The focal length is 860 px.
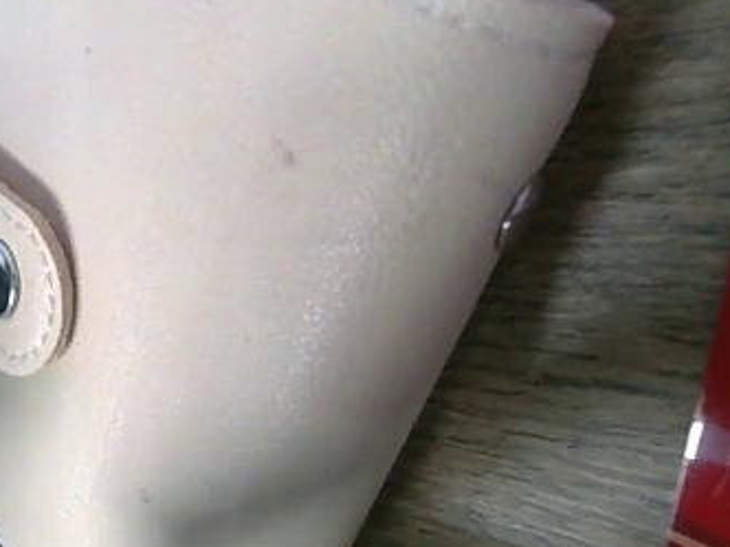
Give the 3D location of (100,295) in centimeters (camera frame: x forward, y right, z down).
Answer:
(9.3, -2.9, 0.2)

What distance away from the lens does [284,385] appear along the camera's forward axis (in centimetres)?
7.8

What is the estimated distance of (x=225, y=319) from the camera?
0.266 feet

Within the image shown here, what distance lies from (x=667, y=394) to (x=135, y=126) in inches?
2.16

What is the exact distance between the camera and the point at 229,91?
7.6cm

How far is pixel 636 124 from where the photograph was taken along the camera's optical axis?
0.07 meters

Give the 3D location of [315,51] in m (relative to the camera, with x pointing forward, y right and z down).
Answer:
(0.070, -0.004, -0.017)

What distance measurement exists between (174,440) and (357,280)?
0.100 feet

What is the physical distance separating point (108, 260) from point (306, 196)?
2.9cm

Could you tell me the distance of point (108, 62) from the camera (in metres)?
0.09

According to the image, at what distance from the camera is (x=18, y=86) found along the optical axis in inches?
3.87

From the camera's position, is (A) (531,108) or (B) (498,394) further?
(B) (498,394)

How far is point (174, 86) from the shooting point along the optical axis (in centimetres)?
8.1

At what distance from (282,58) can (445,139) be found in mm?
16

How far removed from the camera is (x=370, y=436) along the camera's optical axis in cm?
8.0

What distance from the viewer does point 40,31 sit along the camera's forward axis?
0.306 ft

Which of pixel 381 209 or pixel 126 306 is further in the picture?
pixel 126 306

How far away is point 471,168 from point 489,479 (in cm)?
3.6

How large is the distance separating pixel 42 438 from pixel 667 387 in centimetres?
7.4

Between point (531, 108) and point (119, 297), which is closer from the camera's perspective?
point (531, 108)

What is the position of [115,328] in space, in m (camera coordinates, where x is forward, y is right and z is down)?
(0.092, -0.027, 0.006)
